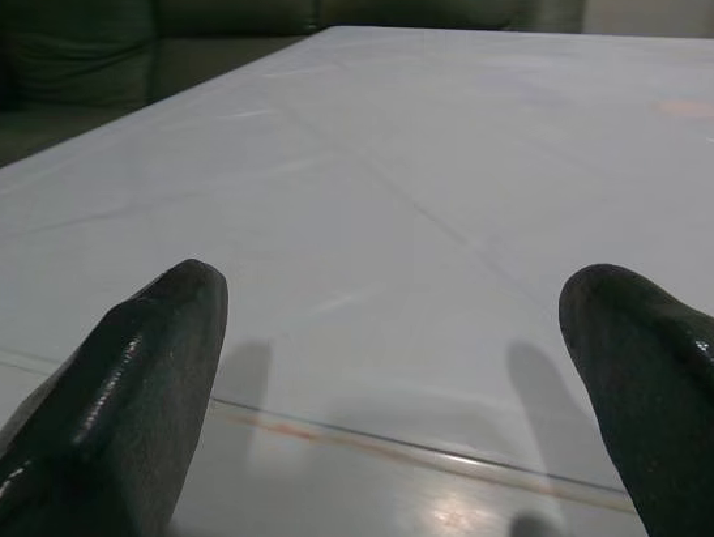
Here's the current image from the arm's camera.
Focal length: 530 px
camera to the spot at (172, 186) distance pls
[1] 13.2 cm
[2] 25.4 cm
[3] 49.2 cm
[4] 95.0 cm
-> 2
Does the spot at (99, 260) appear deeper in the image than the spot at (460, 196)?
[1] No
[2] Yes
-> 1
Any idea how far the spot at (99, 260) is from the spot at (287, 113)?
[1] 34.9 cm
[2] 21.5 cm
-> 2
